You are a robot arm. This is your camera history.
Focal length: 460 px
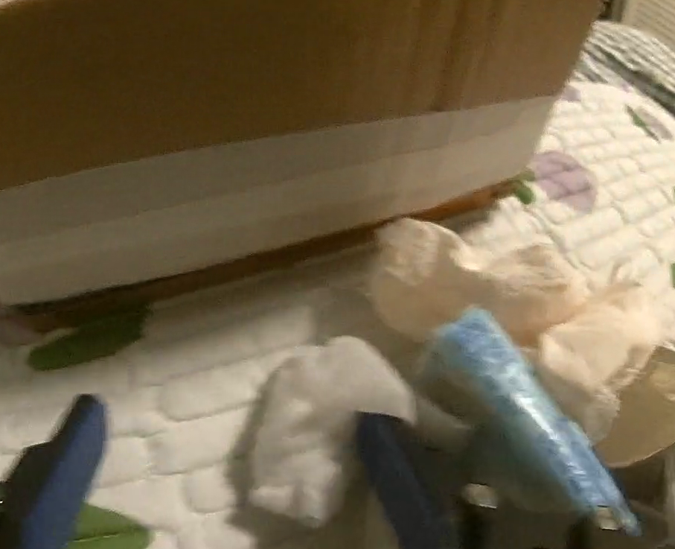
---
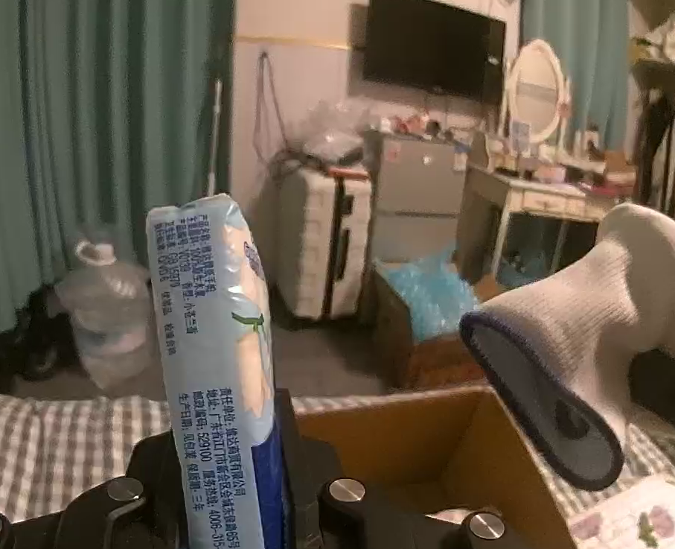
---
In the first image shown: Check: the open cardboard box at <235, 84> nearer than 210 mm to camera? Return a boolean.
true

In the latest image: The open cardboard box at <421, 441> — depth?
330 mm

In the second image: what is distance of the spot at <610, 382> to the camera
122 mm

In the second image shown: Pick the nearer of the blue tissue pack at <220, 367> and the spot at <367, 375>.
the blue tissue pack at <220, 367>

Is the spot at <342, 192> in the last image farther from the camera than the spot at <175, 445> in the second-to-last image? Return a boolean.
true

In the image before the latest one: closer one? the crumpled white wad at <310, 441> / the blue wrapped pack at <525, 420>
the blue wrapped pack

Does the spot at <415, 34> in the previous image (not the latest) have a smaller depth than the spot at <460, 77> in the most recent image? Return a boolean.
true

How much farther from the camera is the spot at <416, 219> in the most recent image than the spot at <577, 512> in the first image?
1727 mm

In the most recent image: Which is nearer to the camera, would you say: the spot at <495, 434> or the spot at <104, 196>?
the spot at <495, 434>

